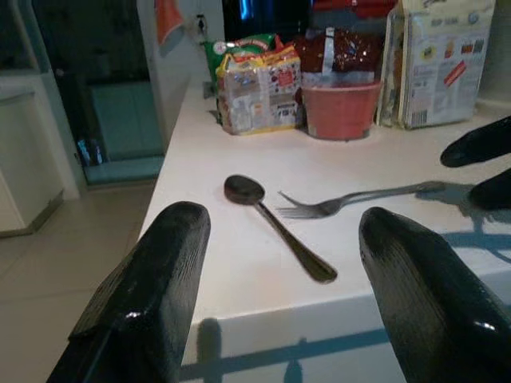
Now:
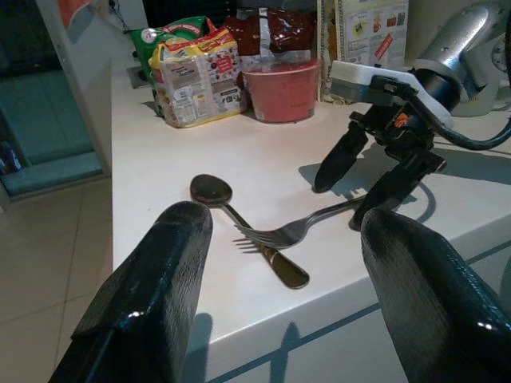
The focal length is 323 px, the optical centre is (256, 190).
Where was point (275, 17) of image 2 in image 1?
[342, 38]
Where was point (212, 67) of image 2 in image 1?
[273, 80]
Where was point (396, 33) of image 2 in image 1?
[471, 61]
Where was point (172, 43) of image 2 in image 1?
[240, 56]
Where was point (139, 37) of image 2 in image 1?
[211, 49]
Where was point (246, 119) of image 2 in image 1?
[299, 133]
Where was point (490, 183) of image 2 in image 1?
out of view
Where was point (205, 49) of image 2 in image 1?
[269, 62]
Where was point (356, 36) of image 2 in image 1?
[424, 60]
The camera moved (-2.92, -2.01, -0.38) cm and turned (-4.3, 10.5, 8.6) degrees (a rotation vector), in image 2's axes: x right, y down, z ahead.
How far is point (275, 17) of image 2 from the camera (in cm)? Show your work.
Match in image 1: (342, 38)
Lens distortion: small
With the camera's turn undone = (342, 38) rotated by (4.3, -10.5, -8.6) degrees = (258, 5)
Shift in x = 258 - 275 = -17 px
Pixels from centre = 258 - 256 = 2 px
Depth = (focal length * move right - pixels from centre * move ahead) / shift = (323 * (-2.92) - 2 * (-0.38)) / (-17) = (-943.16 - (-0.76)) / (-17) = -942.4 / (-17) = 55.4 cm
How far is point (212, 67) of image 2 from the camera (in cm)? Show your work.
Match in image 1: (273, 80)
Lens distortion: small
With the camera's turn undone = (273, 80) rotated by (4.3, -10.5, -8.6) degrees = (194, 54)
Shift in x = 194 - 212 = -18 px
Pixels from centre = 194 - 256 = -62 px
Depth = (focal length * move right - pixels from centre * move ahead) / shift = (323 * (-2.92) - (-62) * (-0.38)) / (-18) = (-943.16 - 23.56) / (-18) = -966.72 / (-18) = 53.7 cm
